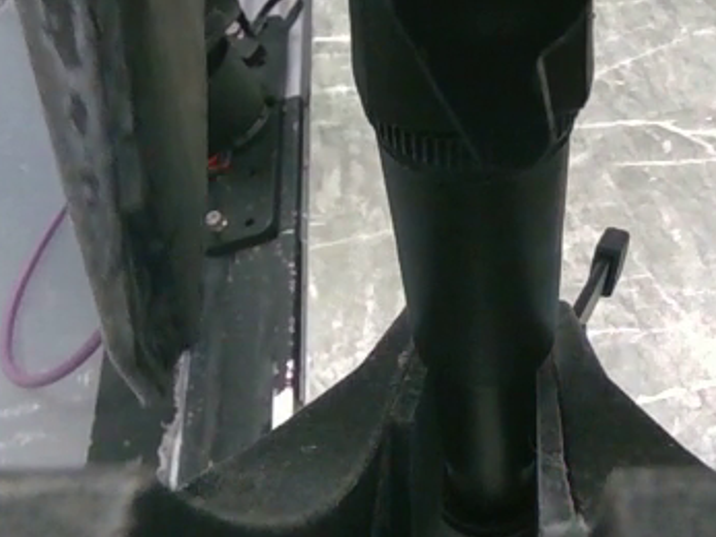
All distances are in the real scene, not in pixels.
- line length pixel x=454, y=48 to pixel x=527, y=120: 10 millimetres.
- pixel x=13, y=465 to pixel x=582, y=124 straight line: 371 millimetres.
- camera-nearest of pixel x=91, y=44 and pixel x=653, y=337: Pixel x=91, y=44.
- pixel x=91, y=44 → pixel x=335, y=102 length: 539 millimetres.
- pixel x=335, y=102 range from camera: 607 millimetres.
- less depth (pixel x=582, y=124 vs pixel x=527, y=120): Pixel x=527, y=120.
- pixel x=13, y=465 depth from viewpoint: 542 millimetres.
- pixel x=454, y=48 camera range: 73 millimetres.
